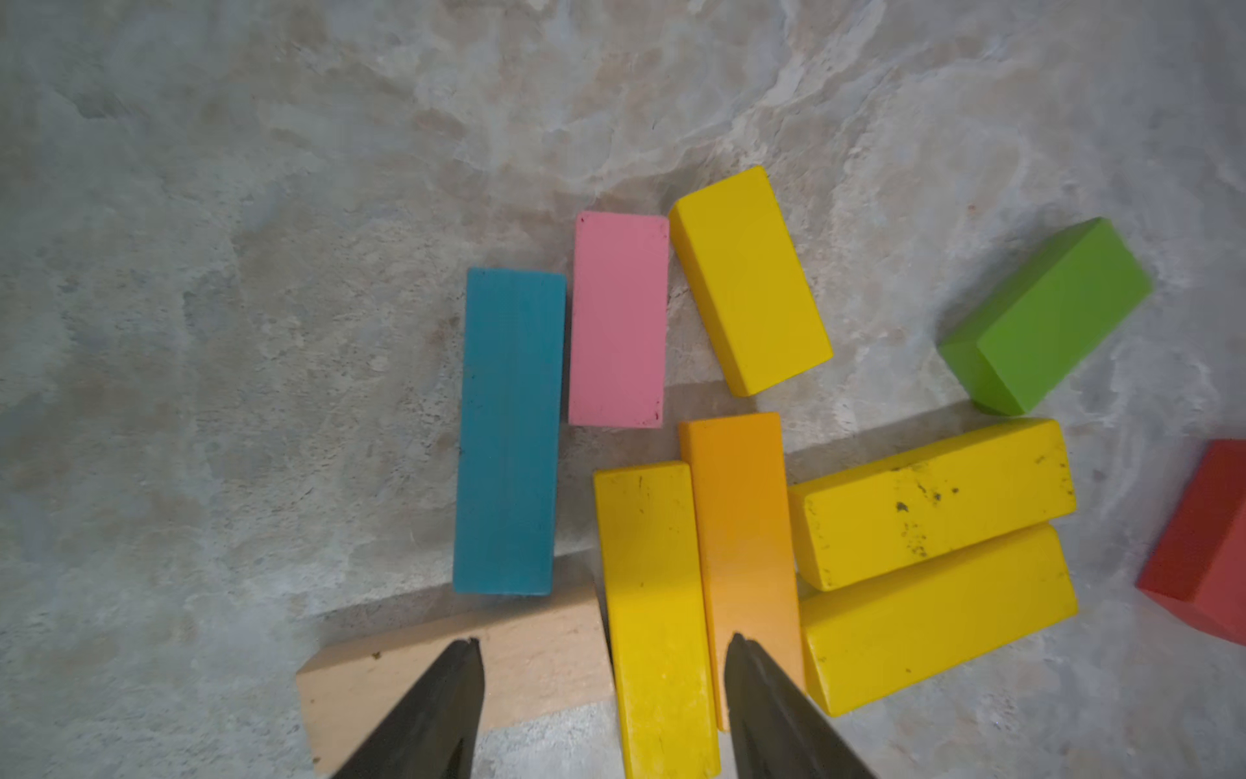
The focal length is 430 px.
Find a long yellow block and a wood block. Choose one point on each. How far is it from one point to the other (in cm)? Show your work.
Long yellow block: at (650, 605), depth ~ 12.9 cm
Wood block: at (533, 658), depth ~ 12.7 cm
Difference in the image plane ~ 3.7 cm
Depth difference = 12.9 - 12.7 = 0.2 cm
Distance = sqrt(difference in the image plane**2 + depth difference**2) = sqrt(3.7**2 + 0.2**2) = 3.7 cm
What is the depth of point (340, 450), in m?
0.130
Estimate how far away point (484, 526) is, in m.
0.123
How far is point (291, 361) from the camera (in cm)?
12.8
